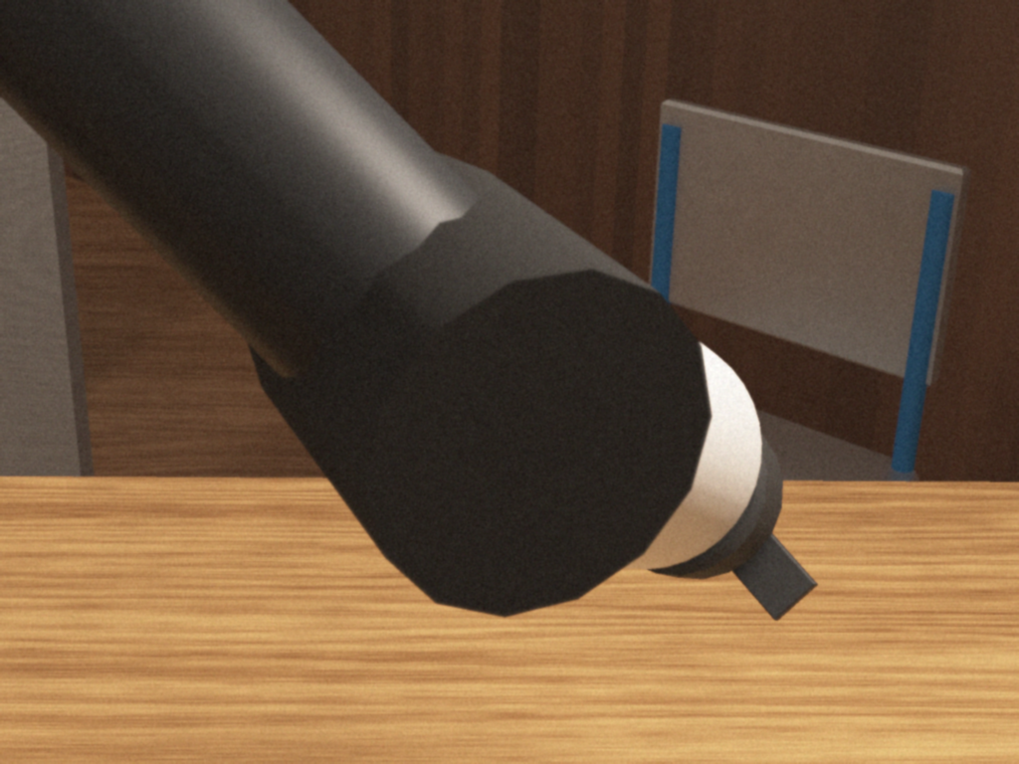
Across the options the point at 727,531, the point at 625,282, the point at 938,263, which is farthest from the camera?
the point at 938,263

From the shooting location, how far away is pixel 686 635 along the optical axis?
0.85m

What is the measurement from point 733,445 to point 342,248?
158mm

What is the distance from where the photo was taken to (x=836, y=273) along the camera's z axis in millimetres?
1934

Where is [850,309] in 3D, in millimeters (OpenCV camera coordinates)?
(420, -89, 1938)

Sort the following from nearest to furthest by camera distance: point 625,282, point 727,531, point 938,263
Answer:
point 625,282
point 727,531
point 938,263

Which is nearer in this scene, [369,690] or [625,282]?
[625,282]

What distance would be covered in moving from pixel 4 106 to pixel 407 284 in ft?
5.53

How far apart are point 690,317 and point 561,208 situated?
362 millimetres

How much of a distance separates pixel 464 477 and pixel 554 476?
0.80 inches

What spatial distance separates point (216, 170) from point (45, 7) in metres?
0.05

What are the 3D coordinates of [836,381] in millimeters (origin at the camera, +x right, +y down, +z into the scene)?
(605, -1, 2910)

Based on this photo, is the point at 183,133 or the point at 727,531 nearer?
the point at 183,133

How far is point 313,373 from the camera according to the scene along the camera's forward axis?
323 millimetres

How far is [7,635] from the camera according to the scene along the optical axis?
0.83 m

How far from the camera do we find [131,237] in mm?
3945

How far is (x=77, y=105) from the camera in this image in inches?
12.46

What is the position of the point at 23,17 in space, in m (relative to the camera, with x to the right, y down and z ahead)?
(-0.096, -0.072, 0.312)

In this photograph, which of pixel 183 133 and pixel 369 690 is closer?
pixel 183 133

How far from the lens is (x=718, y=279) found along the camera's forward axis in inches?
80.87

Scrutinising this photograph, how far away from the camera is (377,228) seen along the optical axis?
0.32 m

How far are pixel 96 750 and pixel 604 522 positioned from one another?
1.629 feet

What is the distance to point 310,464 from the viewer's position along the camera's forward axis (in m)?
2.89
